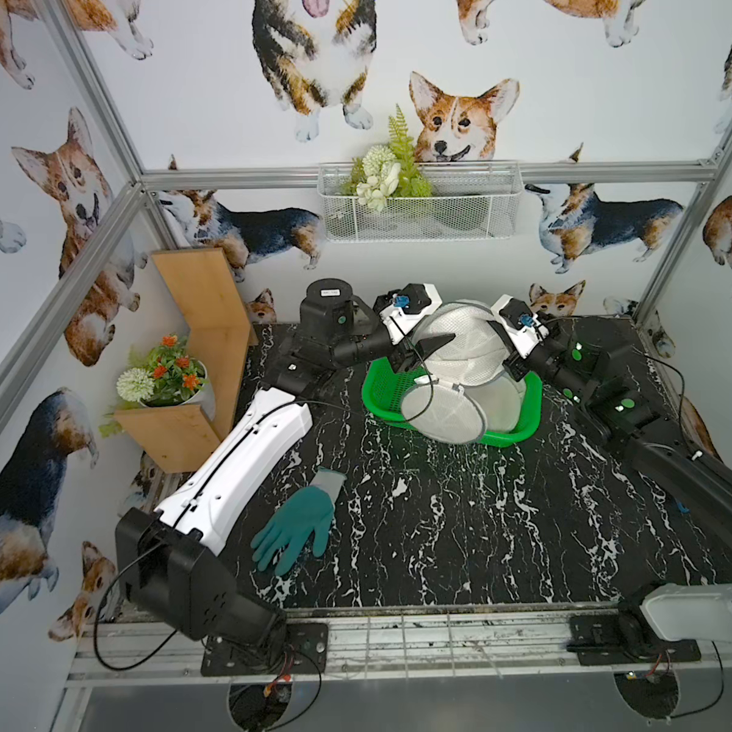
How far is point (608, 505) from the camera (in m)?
0.915
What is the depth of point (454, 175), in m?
0.927
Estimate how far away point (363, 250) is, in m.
1.113
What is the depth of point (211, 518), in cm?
43.2
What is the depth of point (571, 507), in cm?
91.3
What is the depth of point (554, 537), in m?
0.871
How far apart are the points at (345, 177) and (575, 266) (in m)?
0.620
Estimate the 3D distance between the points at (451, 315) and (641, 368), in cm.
69.4
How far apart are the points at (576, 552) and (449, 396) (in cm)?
40.4
